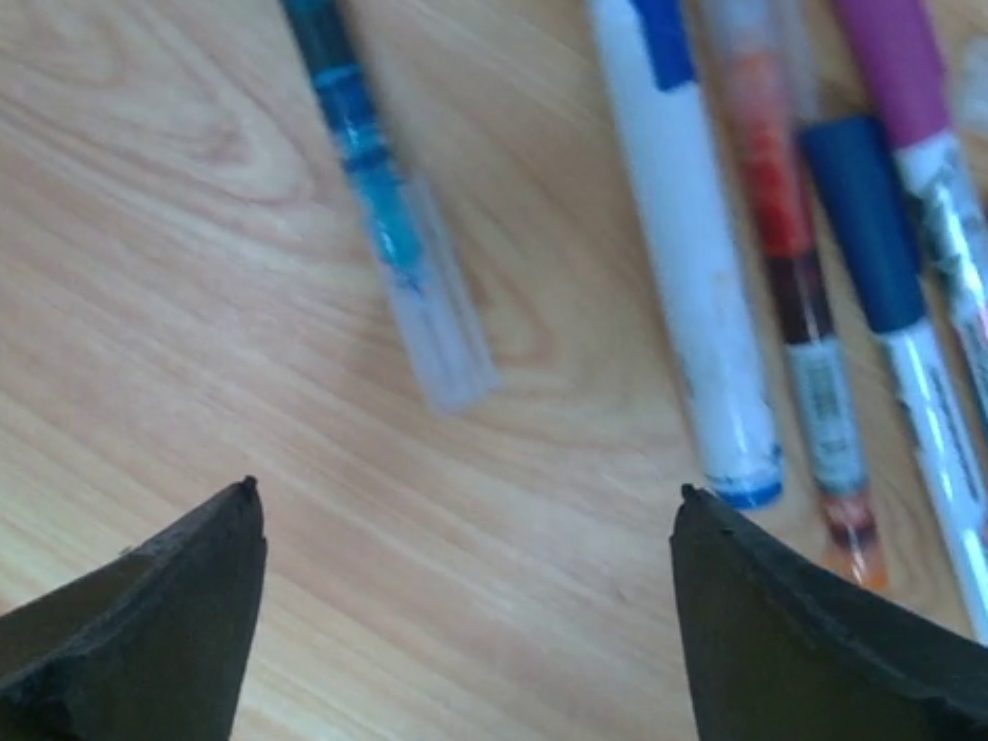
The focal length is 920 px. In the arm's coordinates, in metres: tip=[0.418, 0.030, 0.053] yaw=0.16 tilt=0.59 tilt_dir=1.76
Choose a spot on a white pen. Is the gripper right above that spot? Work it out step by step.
White pen: pixel (676, 250)
Going straight down, the gripper lands at: (475, 427)
Gap right in the image ≈ 0.035 m
Gap up in the image ≈ 0.039 m
Image right, in the arm's axes = (cos(yaw), sin(yaw)) = (cos(0.16), sin(0.16)) = (0.987, 0.159)
Image up, in the arm's axes = (-sin(yaw), cos(yaw)) = (-0.159, 0.987)
Move = gap right · image right + gap up · image up = 0.035 · (0.987, 0.159) + 0.039 · (-0.159, 0.987) = (0.028, 0.044) m
Target = tip + move = (0.418, 0.030) + (0.028, 0.044) = (0.446, 0.074) m
Length of the move = √(0.028² + 0.044²) = 0.052 m
Lined up (within 0.02 m)? 0.052 ≥ 0.02, so no
